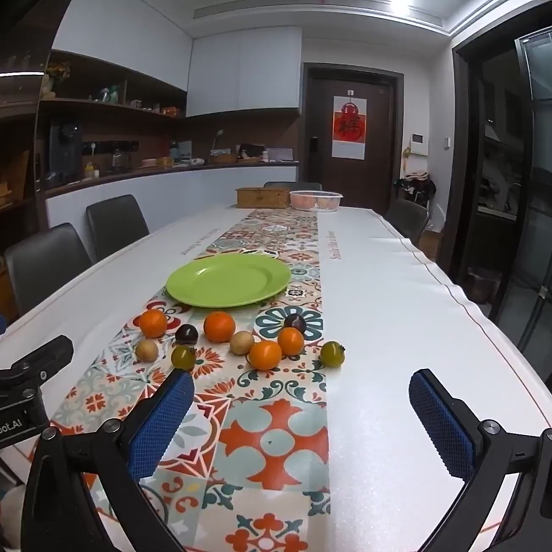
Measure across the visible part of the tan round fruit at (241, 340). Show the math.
Physical size: about 3.0 cm
Opposite edges: (234, 354), (248, 331)
Size in pixels = sqrt((248 - 234)^2 + (354 - 331)^2) = 27 px
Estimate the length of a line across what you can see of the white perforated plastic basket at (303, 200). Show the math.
Physical size: about 23.6 cm
Opposite edges: (290, 200), (339, 201)
Size in pixels = sqrt((339 - 290)^2 + (201 - 200)^2) = 49 px
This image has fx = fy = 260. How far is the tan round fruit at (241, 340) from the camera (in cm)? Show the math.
Depth = focal length * physical size / size in pixels = 260 * 3.0 / 27 = 28.9 cm
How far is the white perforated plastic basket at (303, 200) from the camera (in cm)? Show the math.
Depth = focal length * physical size / size in pixels = 260 * 23.6 / 49 = 125.2 cm
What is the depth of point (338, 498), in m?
0.15
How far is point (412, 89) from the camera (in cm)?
181.5
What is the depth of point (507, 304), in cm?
120.1
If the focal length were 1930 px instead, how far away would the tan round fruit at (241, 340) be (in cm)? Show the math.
Depth = focal length * physical size / size in pixels = 1930 * 3.0 / 27 = 214.4 cm
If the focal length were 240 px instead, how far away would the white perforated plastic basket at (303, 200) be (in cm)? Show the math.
Depth = focal length * physical size / size in pixels = 240 * 23.6 / 49 = 115.6 cm
